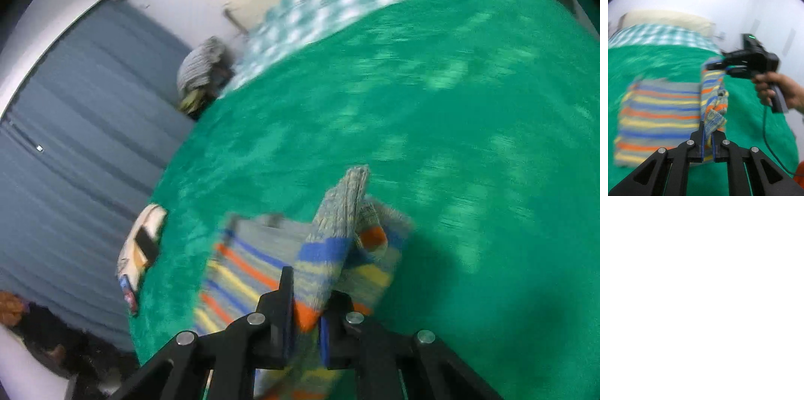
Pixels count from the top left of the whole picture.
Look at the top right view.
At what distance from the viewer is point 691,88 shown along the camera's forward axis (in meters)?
0.315

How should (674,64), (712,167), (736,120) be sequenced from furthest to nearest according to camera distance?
(674,64), (736,120), (712,167)

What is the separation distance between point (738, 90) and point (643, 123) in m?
0.397

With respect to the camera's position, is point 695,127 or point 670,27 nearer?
point 695,127

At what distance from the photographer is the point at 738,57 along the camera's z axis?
0.596 feet

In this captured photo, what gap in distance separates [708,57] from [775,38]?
116.3 cm

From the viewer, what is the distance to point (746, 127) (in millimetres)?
261

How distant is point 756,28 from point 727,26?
0.595 m

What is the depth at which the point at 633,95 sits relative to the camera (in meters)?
0.204

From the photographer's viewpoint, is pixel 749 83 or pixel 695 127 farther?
pixel 749 83

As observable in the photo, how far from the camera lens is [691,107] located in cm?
25.1

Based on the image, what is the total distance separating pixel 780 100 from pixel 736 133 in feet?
0.468

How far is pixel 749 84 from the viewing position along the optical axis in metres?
0.529

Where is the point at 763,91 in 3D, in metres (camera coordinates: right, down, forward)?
(0.133, -0.016, 0.187)

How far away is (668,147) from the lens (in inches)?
5.91

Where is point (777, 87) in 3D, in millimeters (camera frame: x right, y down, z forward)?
(164, -25, 166)

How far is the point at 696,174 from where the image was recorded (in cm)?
12.6
